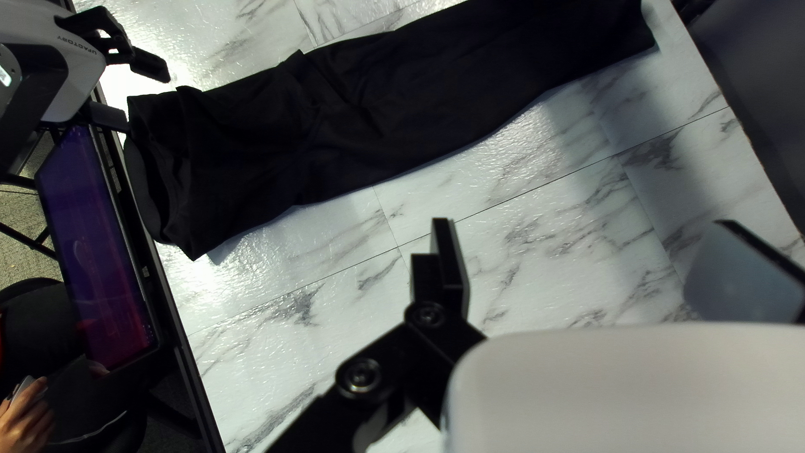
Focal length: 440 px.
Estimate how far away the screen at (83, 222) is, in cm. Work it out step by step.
Real size ≈ 35.0 cm
Edges: (59, 143), (127, 361)
Size in the image = √((127 − 59)² + (361 − 143)²) = 228 px
Depth = focal length × real size ÷ size in the image = 440 × 35.0 ÷ 228 = 67.5 cm
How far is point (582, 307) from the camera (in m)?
0.553
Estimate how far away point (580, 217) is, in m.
0.566
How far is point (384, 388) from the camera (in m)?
0.094
